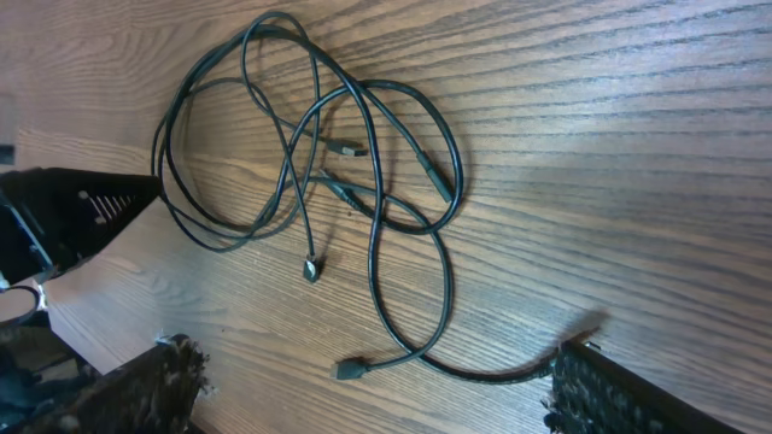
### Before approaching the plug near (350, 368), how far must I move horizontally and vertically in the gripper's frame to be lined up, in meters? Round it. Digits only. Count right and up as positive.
(-0.03, -0.17)

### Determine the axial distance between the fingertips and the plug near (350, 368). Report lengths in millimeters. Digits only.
165

